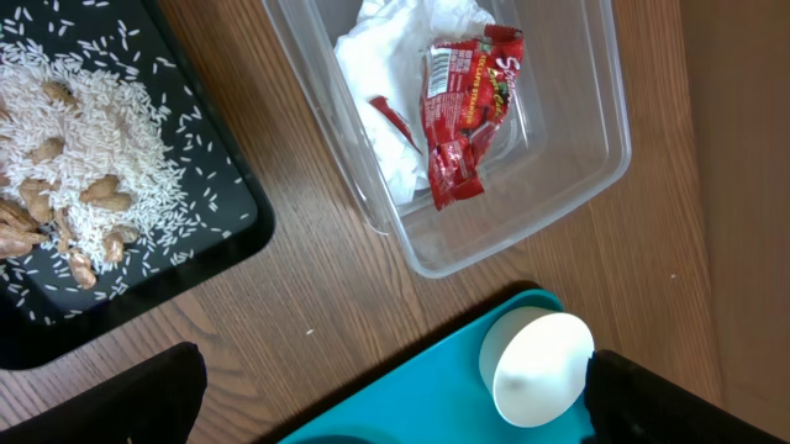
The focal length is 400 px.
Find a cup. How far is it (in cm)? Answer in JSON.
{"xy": [538, 347], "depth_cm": 37.9}
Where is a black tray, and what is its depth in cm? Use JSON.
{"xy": [33, 341], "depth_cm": 26.6}
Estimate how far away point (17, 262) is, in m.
0.26
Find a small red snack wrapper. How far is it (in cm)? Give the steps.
Location: (473, 67)
Opposite edges: (449, 204), (477, 38)
Span in the image = sqrt((477 - 449)^2 + (204 - 38)^2) = 168 px
True span ≈ 11.7 cm
Distance from the camera = focal length * true span / span in the image = 400 * 11.7 / 168 = 27.9 cm
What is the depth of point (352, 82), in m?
0.28
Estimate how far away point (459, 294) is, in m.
0.39
